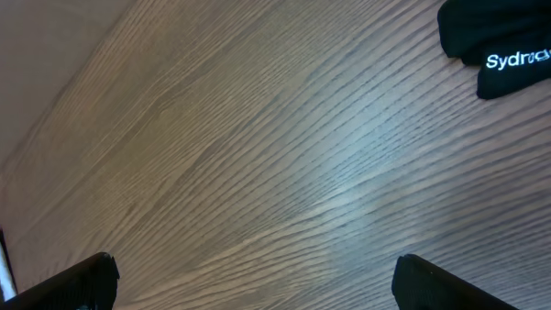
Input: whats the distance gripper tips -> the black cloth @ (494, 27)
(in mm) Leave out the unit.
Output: 238
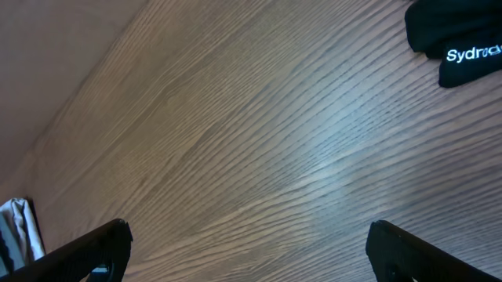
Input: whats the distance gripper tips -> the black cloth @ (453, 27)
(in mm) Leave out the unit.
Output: 238
